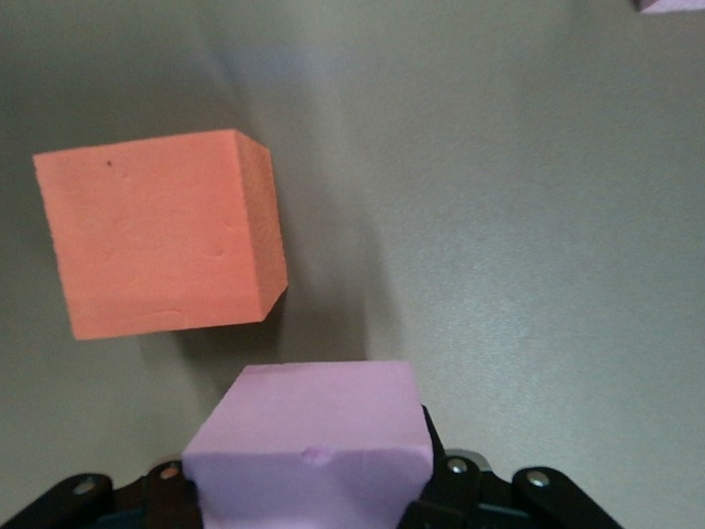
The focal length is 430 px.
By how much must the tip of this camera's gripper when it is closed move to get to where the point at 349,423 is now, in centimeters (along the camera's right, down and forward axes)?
(0.9, -1.8, -5.1)

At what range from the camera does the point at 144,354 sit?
19.6cm

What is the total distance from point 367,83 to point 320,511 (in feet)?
0.52

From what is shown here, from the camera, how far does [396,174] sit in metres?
0.19

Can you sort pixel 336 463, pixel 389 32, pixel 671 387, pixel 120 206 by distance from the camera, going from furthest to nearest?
pixel 671 387
pixel 389 32
pixel 120 206
pixel 336 463

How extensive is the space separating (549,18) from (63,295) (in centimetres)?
24.4

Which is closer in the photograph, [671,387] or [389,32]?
[389,32]

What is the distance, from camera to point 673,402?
0.665ft

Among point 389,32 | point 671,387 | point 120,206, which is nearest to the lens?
point 120,206

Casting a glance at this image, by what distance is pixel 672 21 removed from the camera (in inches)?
6.97

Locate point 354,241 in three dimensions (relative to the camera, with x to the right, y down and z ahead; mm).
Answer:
(0, -11, 190)

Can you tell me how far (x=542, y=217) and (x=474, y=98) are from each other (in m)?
0.06

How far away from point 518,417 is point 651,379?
0.07m

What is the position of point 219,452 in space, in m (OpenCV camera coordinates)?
(-0.032, 0.045, 0.101)

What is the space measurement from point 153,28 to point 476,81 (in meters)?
0.14

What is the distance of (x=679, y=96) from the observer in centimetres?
18.2

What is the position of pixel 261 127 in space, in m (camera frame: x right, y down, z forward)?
(-0.040, -0.059, 0.182)

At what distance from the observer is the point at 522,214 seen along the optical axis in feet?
0.62

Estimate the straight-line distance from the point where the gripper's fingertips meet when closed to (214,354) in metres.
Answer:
0.07

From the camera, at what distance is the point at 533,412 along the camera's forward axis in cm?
20.3

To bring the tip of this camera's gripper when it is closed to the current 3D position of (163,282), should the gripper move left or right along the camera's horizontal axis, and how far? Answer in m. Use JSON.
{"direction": "left", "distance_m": 0.048}

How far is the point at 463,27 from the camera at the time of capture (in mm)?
177

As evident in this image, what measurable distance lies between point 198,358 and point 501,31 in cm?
19.5

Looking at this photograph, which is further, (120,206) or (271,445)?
(120,206)

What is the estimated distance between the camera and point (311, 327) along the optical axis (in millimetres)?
195

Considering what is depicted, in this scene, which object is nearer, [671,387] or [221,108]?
[221,108]

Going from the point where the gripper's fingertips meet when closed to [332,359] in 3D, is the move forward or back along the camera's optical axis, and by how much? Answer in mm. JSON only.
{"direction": "forward", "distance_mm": 34}
